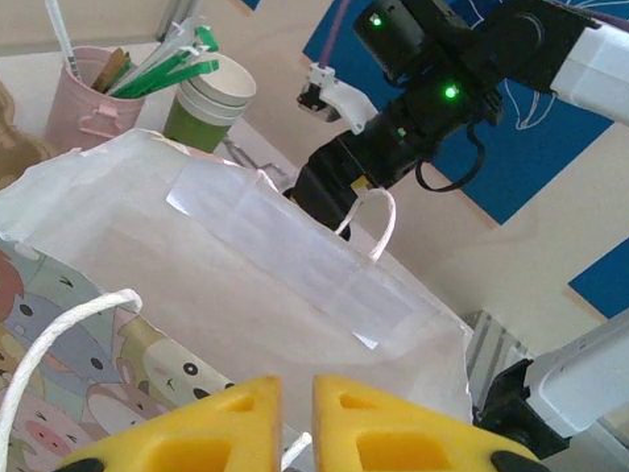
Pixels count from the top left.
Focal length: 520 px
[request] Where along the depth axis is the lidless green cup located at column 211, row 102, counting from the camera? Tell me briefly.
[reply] Maybe 0.587 m.
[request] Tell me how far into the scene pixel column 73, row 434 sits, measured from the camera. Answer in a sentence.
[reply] I'd estimate 0.237 m.
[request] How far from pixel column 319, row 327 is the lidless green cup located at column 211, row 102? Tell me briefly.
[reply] Roughly 0.364 m in a straight line.
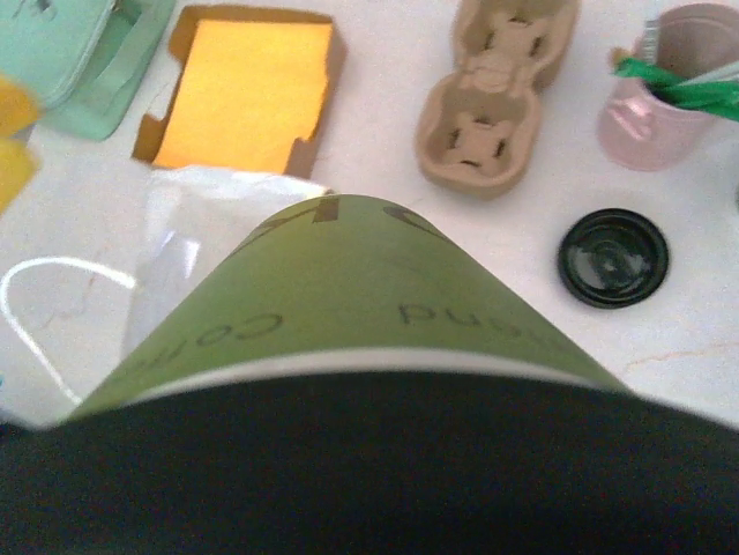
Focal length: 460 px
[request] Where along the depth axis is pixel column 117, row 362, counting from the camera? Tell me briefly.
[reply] Maybe 0.564 m.
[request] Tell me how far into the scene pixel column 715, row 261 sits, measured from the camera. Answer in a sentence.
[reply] I'd estimate 0.420 m.
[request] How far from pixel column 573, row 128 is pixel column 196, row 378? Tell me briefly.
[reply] Roughly 0.512 m in a straight line.
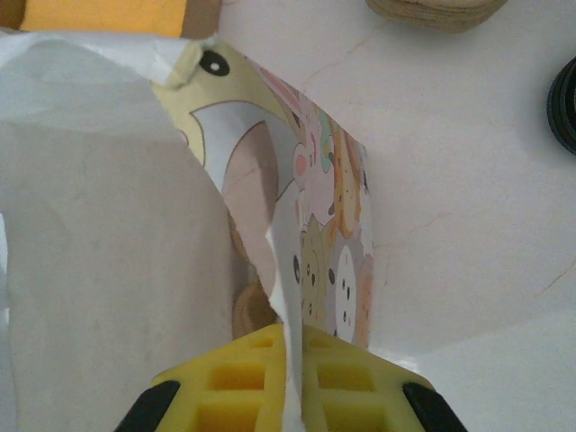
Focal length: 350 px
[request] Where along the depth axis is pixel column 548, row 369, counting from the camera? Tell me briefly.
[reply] Maybe 0.296 m.
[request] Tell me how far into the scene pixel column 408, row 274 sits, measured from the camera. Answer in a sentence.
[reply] I'd estimate 0.315 m.
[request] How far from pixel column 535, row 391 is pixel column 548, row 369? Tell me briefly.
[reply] Roughly 0.023 m in a straight line.
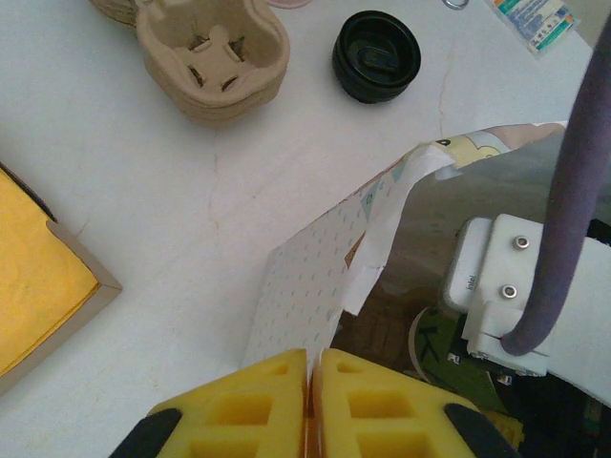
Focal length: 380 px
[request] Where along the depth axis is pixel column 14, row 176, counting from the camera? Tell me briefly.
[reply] Maybe 0.293 m.
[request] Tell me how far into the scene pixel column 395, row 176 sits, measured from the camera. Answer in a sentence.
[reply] I'd estimate 0.098 m.
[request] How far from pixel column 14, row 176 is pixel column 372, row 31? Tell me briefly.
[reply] Roughly 0.361 m in a straight line.
